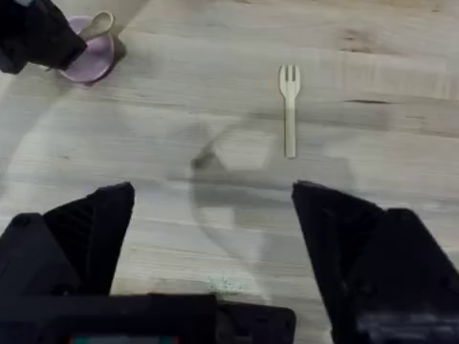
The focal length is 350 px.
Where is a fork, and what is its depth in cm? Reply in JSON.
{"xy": [289, 105], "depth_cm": 43.1}
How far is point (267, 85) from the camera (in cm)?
43.3
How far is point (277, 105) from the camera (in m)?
0.435
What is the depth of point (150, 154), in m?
0.447
